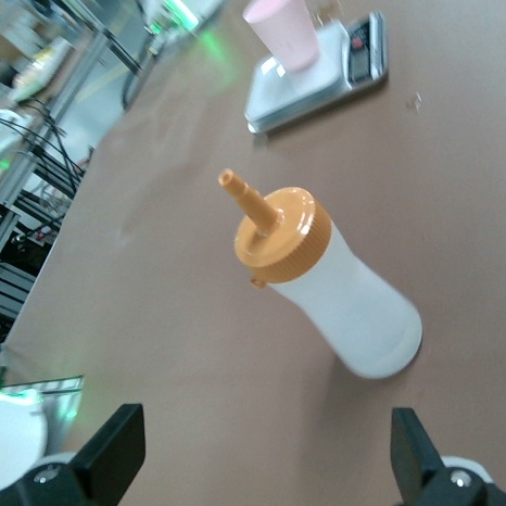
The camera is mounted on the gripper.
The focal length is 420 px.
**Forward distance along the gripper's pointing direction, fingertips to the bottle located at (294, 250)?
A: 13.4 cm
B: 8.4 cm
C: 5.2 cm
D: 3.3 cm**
C

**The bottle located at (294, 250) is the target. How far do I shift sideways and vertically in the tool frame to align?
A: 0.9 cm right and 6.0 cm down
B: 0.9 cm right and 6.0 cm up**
B

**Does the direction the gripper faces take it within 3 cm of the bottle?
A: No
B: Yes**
A

